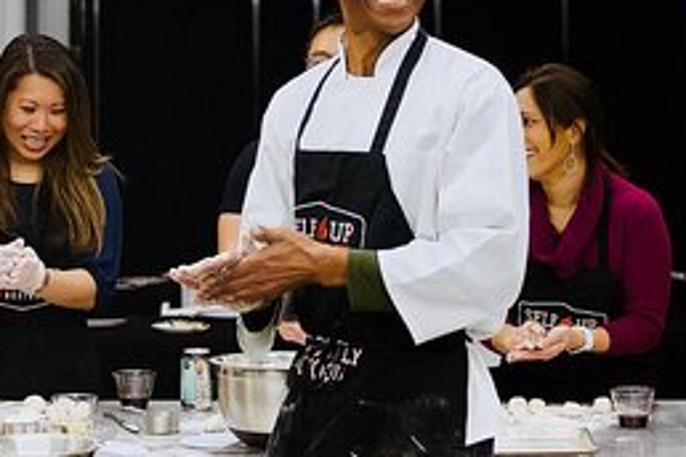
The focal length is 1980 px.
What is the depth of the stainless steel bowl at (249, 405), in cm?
379.9
